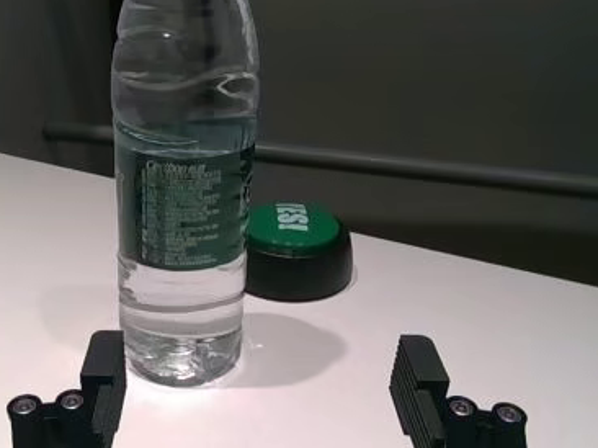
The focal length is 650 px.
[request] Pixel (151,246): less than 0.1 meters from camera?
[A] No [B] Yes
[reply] A
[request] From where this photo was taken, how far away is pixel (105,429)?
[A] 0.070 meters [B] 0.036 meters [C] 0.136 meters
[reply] C
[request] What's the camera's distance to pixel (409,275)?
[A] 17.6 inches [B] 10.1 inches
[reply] A
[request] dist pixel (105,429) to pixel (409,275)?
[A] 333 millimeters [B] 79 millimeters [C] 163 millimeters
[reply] A
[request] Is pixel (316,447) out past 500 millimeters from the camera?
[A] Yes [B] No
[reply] B
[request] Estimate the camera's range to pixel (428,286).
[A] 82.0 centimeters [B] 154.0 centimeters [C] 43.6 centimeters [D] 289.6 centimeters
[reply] C
